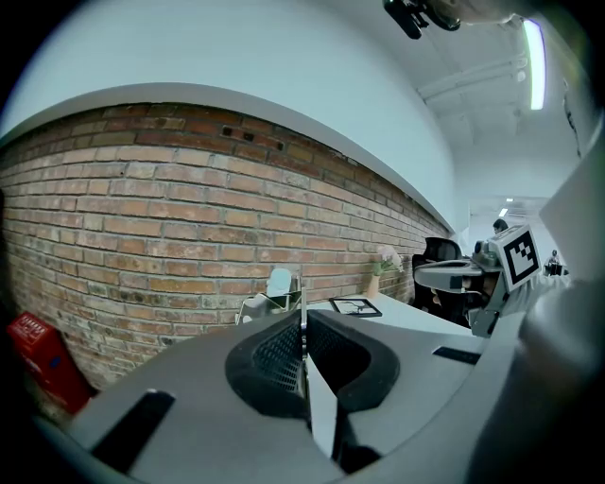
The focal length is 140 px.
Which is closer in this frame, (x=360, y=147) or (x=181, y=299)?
(x=181, y=299)

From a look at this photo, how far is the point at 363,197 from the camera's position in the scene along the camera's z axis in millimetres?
688

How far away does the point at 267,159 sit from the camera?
45.5cm

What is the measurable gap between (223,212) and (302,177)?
316mm

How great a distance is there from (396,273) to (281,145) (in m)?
1.079

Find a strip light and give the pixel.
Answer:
(537, 57)

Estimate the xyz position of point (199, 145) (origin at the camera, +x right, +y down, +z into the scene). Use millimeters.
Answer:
(-328, -306, 347)

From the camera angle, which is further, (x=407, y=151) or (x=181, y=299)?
(x=407, y=151)

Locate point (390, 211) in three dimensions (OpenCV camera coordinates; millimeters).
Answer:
(563, -187, 819)

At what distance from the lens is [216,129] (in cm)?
36.1

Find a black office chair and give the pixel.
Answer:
[436, 255]

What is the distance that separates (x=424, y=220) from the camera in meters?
1.147

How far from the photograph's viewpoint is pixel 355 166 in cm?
64.8

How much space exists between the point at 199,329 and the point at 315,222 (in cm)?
59.5

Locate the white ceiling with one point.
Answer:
[474, 70]

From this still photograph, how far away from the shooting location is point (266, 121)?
43.0cm

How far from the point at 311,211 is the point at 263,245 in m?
0.228

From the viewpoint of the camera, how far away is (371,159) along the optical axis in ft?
1.797

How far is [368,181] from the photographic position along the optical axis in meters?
0.696

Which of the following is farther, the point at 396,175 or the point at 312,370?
the point at 396,175
